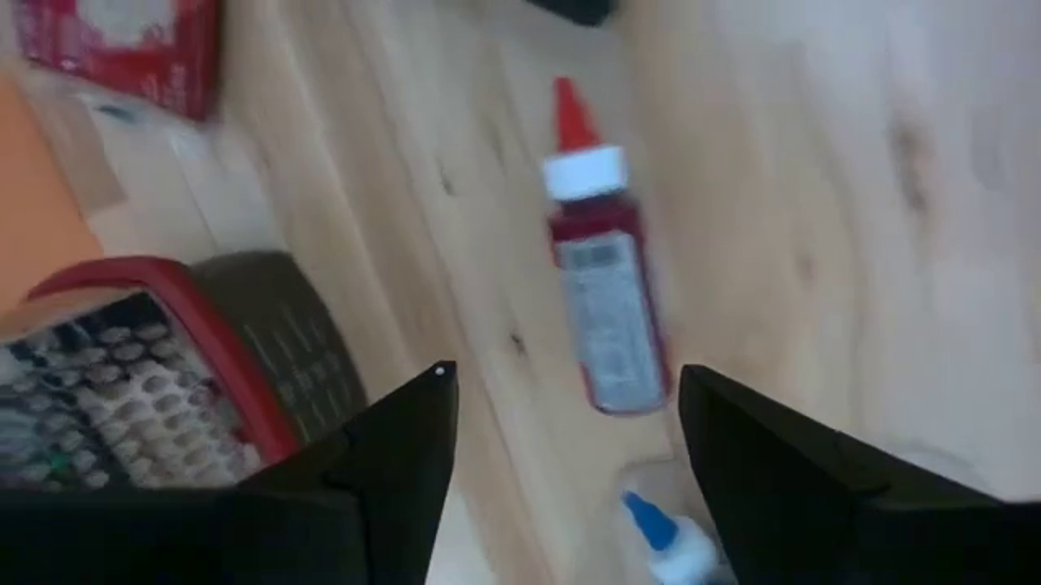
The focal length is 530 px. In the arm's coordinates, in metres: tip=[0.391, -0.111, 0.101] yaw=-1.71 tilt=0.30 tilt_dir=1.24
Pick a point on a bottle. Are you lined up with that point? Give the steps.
Bottle: at (602, 314)
Spot straight below the gripper: (617, 283)
Offset right in the picture ≈ -0.004 m
Offset up in the picture ≈ -0.012 m
Picture right, in the arm's axes = (cos(yaw), sin(yaw)) = (cos(-1.71), sin(-1.71)) = (-0.139, -0.990)
Picture up, in the arm's axes = (-sin(yaw), cos(yaw)) = (0.990, -0.139)
Move = offset right × picture right + offset up × picture up = -0.004 × (-0.139, -0.990) + (-0.012) × (0.990, -0.139) = (-0.011, 0.006) m
New position = tip + move = (0.391, -0.111) + (-0.011, 0.006) = (0.380, -0.105) m
Distance to move = √((-0.011)² + 0.006²) = 0.013 m
Lined up (within 0.02 m)? 0.013 < 0.02, so yes
